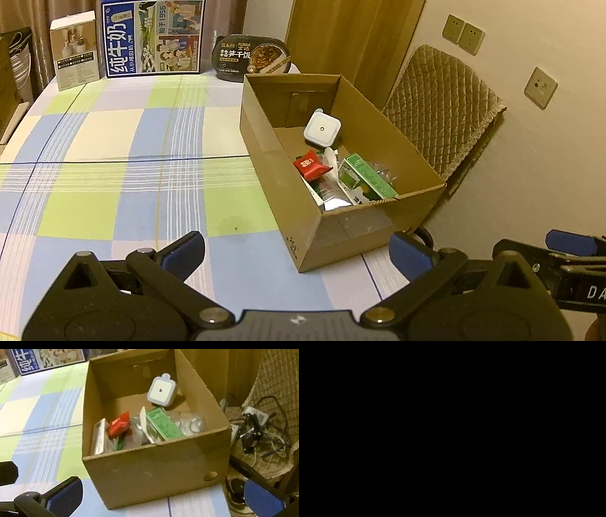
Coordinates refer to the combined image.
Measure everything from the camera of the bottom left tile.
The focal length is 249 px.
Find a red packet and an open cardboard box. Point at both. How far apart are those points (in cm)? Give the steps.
Red packet: at (120, 422), depth ≈ 42.7 cm
Open cardboard box: at (151, 472), depth ≈ 35.7 cm
Difference in the image plane ≈ 9.2 cm
Depth difference = 42.7 − 35.7 = 7.0 cm
Distance = √(difference in the image plane² + depth difference²) = √(9.2² + 7.0²) = 11.6 cm
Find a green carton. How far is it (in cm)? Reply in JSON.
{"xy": [166, 424], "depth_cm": 41.1}
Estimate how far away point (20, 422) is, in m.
0.626
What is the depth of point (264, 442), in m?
0.863
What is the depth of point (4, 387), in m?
0.794
